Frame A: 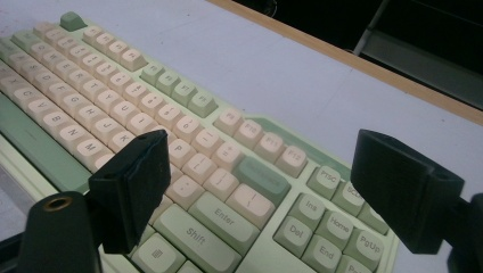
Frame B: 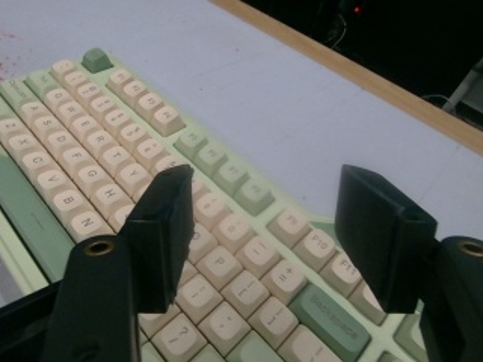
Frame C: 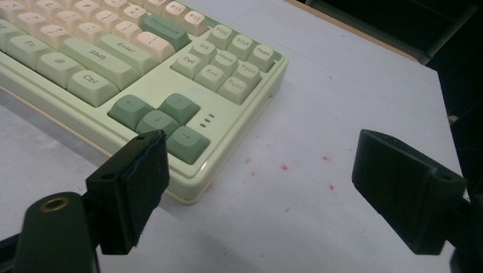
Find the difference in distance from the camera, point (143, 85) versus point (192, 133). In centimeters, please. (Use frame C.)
2.1cm
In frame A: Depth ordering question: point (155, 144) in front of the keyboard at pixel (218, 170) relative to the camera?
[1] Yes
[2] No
1
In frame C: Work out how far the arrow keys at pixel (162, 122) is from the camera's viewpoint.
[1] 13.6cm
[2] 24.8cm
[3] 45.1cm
1
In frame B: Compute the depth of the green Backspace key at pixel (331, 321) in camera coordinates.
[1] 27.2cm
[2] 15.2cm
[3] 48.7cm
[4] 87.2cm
2
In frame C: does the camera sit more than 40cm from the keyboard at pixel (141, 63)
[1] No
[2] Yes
1
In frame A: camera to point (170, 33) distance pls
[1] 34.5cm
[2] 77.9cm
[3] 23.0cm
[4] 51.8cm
1
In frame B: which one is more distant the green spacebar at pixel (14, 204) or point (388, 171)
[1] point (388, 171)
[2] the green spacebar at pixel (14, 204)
1
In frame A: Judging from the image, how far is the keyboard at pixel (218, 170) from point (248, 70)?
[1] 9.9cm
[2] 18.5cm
2
